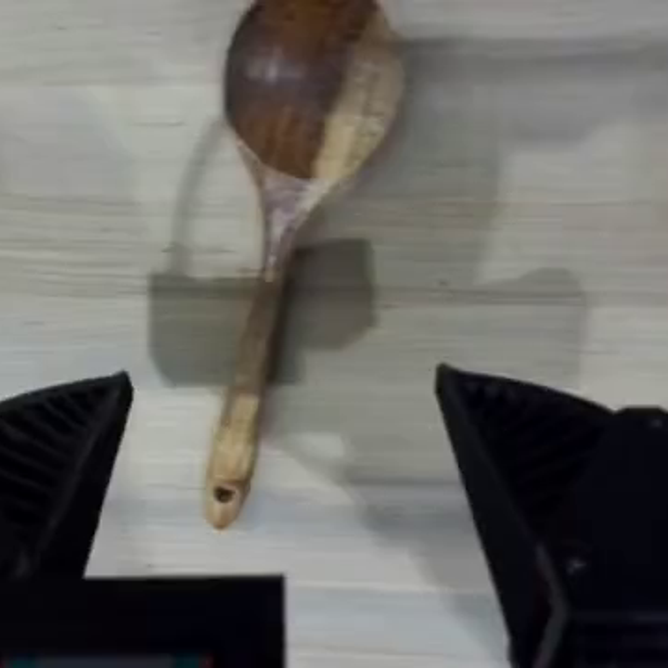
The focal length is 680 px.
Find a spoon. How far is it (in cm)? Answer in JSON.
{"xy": [312, 65], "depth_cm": 26.0}
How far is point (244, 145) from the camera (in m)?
0.28
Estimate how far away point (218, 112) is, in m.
0.28
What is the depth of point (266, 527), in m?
0.33
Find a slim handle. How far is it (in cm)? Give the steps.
Position in the image: (234, 444)
Opposite edges: (216, 528), (277, 264)
Apparent size = √((277 - 216)² + (528 - 264)²) = 271 px
True size ≈ 12.9 cm
Distance from the camera = focal length · true size / apparent size = 680 · 12.9 / 271 = 32.4 cm
